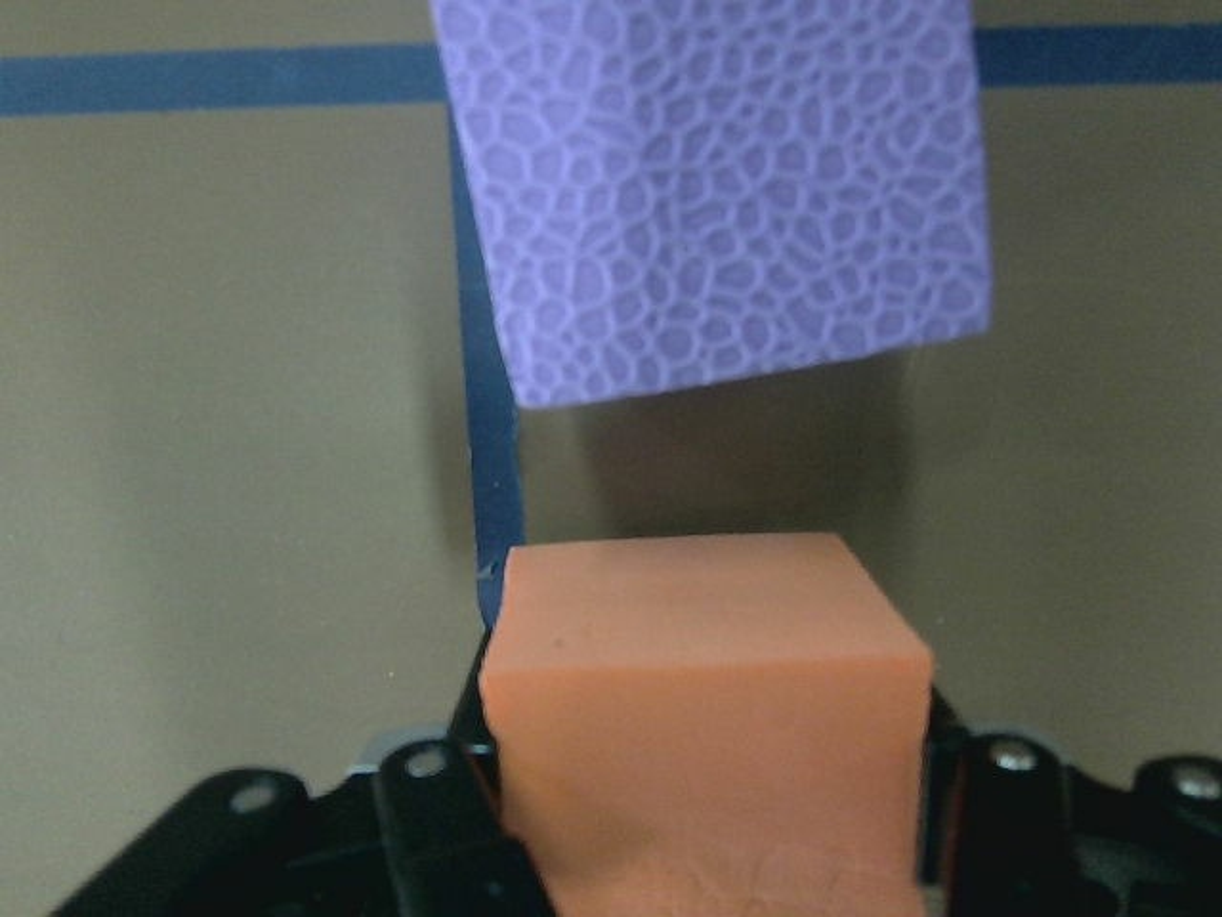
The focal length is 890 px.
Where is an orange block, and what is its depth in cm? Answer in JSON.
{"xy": [707, 705], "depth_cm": 12.1}
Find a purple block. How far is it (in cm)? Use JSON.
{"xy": [728, 190], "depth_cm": 10.1}
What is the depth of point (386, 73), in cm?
15.7
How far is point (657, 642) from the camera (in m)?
0.126
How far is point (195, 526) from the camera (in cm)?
17.9
